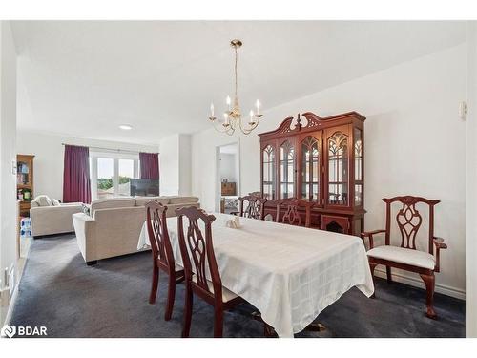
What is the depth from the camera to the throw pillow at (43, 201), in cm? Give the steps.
Edges: (33, 201), (51, 200)
Physical size across the view ~ 36.9 cm
Size in the image = sqrt((51 - 33)**2 + (201 - 200)**2) = 18 px
Focal length ~ 230 px
Depth = focal length * physical size / size in the image = 230 * 36.9 / 18 = 471.5 cm
